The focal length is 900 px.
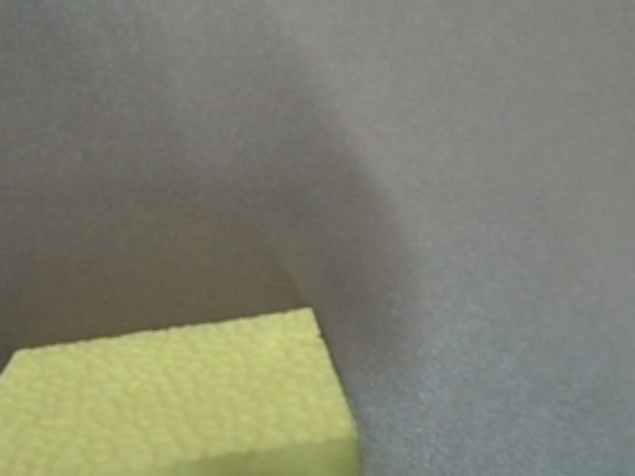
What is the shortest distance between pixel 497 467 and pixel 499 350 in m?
0.03

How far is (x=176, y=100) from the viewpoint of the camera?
0.17 meters

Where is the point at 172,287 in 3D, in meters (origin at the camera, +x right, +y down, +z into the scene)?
(-0.029, 0.010, 0.176)

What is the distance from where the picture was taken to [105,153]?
17.0 cm

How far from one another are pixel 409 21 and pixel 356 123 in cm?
2.1

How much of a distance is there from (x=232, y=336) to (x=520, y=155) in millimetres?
65

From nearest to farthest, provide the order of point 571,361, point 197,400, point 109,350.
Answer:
point 197,400, point 109,350, point 571,361

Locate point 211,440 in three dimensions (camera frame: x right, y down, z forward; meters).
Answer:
(-0.015, 0.028, 0.123)

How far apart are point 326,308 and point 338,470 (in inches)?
2.45

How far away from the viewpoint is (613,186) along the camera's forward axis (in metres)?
0.18

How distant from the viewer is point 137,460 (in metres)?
0.12

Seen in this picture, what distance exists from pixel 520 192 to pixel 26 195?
0.315 ft

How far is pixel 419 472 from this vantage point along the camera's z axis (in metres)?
0.19

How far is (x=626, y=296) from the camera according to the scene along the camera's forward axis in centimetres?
18.6

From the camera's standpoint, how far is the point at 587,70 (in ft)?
0.58

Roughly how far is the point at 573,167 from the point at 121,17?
91 mm

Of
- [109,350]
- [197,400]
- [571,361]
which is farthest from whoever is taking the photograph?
[571,361]

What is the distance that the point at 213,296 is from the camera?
0.18 metres

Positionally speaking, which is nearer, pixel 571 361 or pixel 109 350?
pixel 109 350

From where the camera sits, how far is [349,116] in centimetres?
17.4

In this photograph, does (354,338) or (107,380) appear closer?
(107,380)

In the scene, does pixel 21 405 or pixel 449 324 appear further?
pixel 449 324

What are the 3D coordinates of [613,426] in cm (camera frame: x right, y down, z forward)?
(5.9, 3.8, 19.1)
